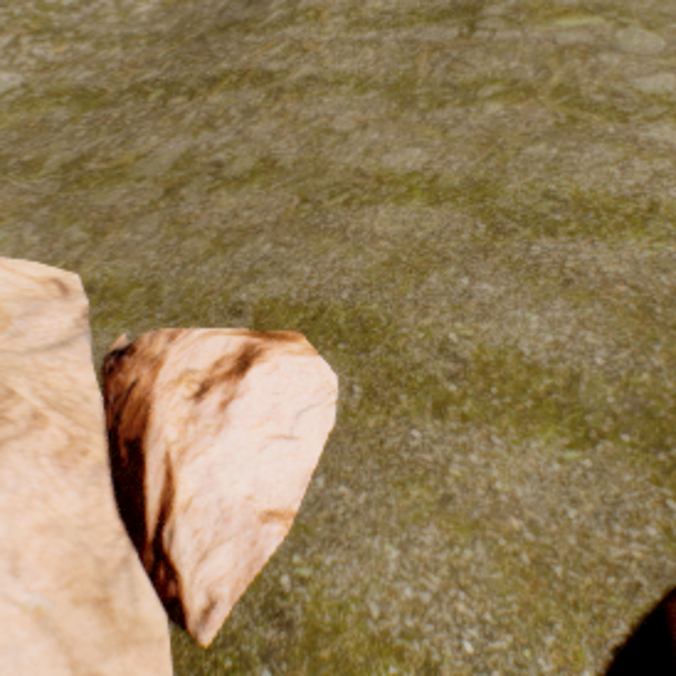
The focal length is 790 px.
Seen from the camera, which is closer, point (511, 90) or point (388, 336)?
point (388, 336)

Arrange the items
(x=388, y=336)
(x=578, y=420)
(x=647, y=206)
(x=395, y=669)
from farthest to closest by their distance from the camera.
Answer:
(x=647, y=206)
(x=388, y=336)
(x=578, y=420)
(x=395, y=669)

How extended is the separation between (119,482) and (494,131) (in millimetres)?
7384

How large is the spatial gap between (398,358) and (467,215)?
9.09 feet

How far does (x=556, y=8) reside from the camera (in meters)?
14.5

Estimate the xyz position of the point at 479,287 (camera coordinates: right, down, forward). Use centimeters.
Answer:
(162, -62, 893)

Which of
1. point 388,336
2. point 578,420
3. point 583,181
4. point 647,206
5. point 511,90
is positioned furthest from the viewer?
point 511,90

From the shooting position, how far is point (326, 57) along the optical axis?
15685 millimetres

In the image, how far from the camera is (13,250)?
1356 centimetres

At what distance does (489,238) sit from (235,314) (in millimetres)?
3288

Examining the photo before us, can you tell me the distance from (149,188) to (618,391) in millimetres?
9080

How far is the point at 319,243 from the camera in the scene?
10.4 metres

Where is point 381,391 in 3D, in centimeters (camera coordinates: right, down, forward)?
(44, 47, 795)

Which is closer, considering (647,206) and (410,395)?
(410,395)

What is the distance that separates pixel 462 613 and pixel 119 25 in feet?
71.0

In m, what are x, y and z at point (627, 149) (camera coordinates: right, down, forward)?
(4.00, -2.62, 10.48)

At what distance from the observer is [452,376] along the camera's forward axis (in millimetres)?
7946

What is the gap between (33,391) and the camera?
30.2 ft

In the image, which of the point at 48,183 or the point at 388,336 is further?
the point at 48,183

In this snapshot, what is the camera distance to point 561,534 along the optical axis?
21.4 ft

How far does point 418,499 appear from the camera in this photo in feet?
22.6

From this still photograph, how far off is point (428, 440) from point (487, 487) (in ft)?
2.35

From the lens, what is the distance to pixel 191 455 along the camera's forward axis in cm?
752
